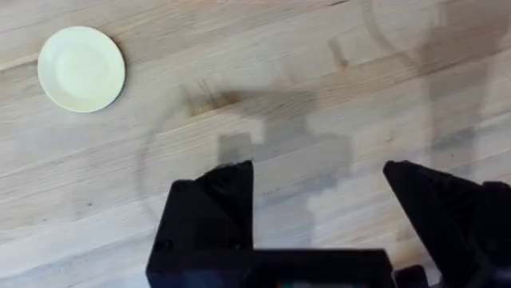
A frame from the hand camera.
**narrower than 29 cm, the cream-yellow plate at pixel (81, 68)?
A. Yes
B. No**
A. Yes

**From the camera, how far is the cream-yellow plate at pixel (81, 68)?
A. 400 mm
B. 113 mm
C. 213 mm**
A. 400 mm

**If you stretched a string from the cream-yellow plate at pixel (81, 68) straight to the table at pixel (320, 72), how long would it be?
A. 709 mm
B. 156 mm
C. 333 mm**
C. 333 mm

